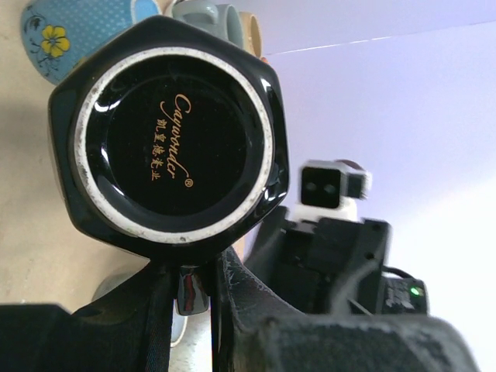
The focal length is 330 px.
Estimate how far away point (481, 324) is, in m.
0.722
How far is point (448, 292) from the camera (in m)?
0.743
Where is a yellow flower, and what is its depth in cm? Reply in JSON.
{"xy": [56, 44], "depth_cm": 27.3}
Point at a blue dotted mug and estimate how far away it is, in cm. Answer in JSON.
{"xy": [69, 27], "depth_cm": 26.7}
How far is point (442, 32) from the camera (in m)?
0.754
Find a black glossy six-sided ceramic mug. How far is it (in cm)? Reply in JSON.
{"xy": [167, 124], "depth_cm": 8.3}
